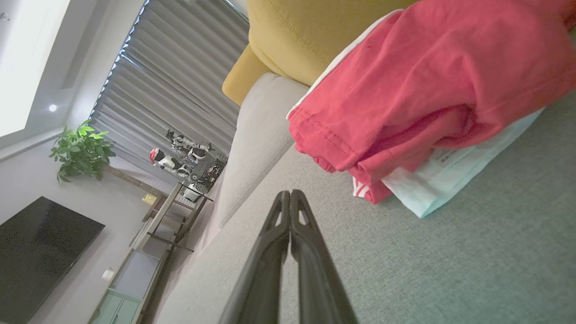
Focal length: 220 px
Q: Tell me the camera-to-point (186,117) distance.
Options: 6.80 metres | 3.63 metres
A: 3.63 metres
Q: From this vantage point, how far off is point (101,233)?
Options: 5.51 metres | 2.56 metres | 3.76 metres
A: 2.56 metres
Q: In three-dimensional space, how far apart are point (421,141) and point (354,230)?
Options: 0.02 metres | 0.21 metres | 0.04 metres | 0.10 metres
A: 0.10 metres
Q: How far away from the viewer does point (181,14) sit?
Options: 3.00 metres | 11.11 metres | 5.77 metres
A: 3.00 metres
